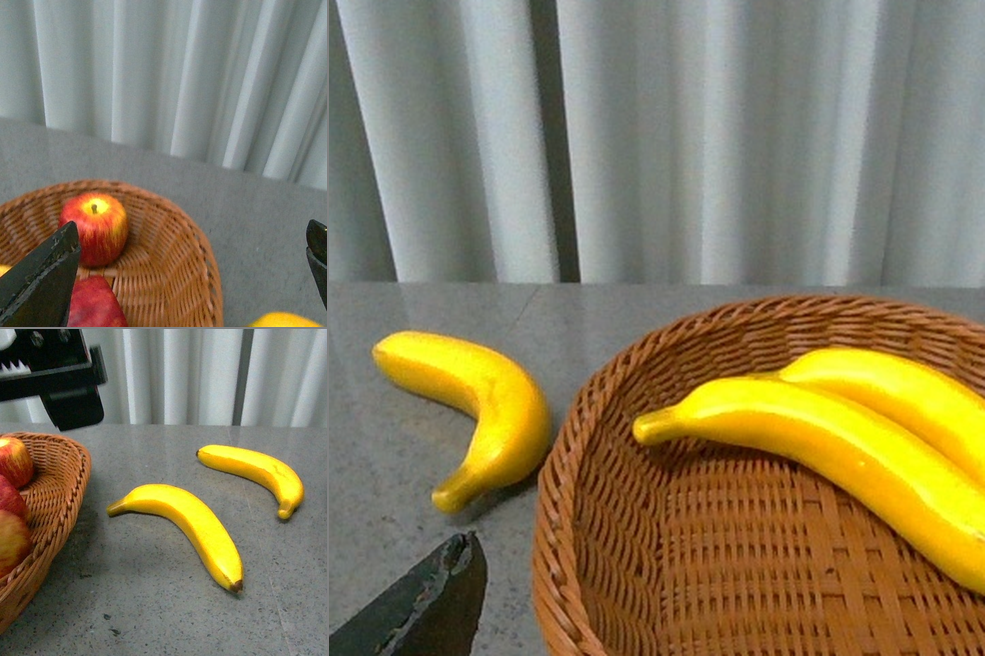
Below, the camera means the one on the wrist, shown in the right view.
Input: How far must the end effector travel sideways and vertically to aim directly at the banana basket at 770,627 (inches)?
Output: Right 1.0 inches and down 6.0 inches.
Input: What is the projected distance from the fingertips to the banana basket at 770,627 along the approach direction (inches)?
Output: ~4.6 inches.
